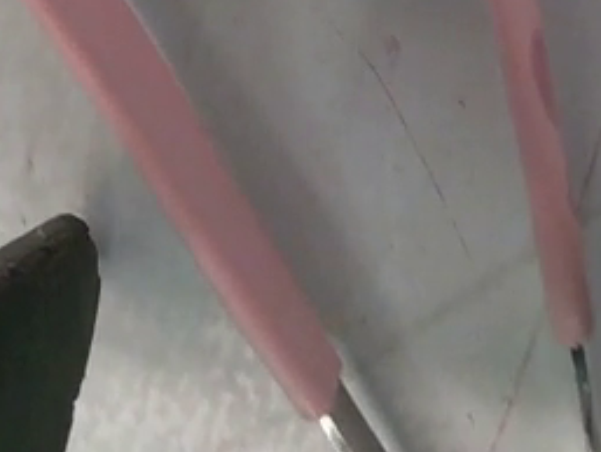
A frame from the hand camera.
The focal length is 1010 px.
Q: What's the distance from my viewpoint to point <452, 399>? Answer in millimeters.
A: 161 millimeters from the camera.
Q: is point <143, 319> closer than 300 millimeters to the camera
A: Yes
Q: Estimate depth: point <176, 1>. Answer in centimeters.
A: The depth is 14.4 centimeters.
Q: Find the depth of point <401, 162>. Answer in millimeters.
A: About 149 millimeters.
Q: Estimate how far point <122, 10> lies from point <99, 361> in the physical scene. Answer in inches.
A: approx 2.2 inches
